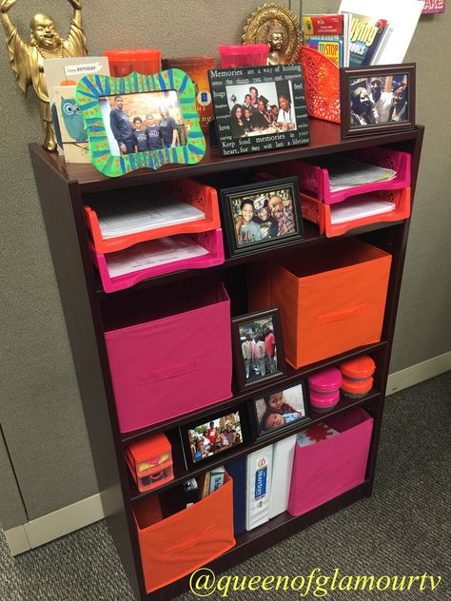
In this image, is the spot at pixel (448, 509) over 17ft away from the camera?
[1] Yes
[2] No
2
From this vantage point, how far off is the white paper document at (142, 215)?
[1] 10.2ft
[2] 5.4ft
2
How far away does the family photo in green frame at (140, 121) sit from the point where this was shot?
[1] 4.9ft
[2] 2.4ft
1
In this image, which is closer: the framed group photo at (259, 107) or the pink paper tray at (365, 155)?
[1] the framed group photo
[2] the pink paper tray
1
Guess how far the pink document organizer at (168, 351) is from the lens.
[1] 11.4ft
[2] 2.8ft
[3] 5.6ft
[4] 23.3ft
3
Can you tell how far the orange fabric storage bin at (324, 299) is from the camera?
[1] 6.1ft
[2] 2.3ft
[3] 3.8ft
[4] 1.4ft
1
